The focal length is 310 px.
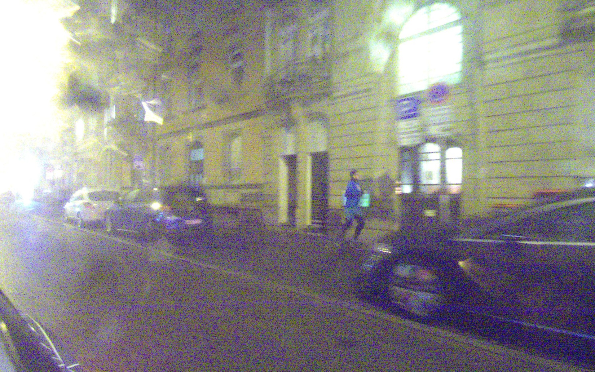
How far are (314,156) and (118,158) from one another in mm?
15518

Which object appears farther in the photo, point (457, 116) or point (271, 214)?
point (271, 214)

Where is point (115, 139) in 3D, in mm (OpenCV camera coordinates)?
(-9864, -2465, 17202)

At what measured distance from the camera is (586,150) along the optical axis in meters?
5.45

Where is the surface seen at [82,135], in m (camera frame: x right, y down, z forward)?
(-18.00, -4.12, 26.50)

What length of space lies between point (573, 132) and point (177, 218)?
869 cm

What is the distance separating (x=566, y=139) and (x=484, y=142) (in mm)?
1285

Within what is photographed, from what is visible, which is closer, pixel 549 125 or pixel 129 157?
pixel 549 125

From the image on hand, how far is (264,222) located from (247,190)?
1520 millimetres

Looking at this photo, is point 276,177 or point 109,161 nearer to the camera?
point 276,177

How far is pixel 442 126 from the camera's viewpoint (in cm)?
540

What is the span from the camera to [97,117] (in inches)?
941

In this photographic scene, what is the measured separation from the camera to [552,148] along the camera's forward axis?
5.71m

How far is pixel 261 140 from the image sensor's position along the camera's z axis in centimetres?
1108

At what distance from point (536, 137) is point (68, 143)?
35.0 meters

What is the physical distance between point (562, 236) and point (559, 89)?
4476mm

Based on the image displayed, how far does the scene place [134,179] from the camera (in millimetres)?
18701

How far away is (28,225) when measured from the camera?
13.2 metres

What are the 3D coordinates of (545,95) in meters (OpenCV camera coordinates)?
(4.72, -1.63, 5.77)

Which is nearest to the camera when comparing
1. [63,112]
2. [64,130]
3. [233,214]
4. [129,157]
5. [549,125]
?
[549,125]

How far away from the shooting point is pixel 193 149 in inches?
572

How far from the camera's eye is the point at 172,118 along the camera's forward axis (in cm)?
1546

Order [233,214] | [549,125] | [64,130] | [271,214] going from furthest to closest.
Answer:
[64,130] > [233,214] > [271,214] > [549,125]
